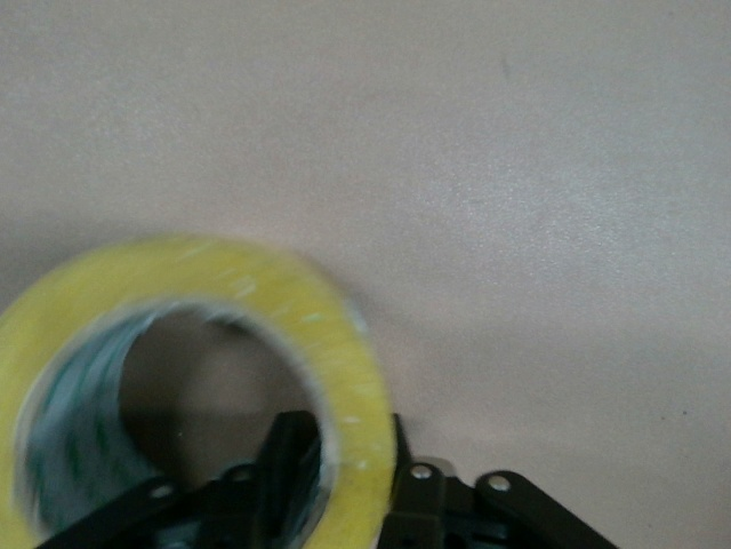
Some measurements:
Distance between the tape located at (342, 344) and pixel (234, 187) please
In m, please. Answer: about 0.066 metres
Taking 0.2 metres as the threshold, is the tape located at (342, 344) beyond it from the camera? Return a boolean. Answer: false
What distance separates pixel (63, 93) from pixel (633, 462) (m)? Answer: about 0.231 metres
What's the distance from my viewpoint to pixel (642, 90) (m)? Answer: about 0.149 metres
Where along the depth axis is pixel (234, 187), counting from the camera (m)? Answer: about 0.146 metres
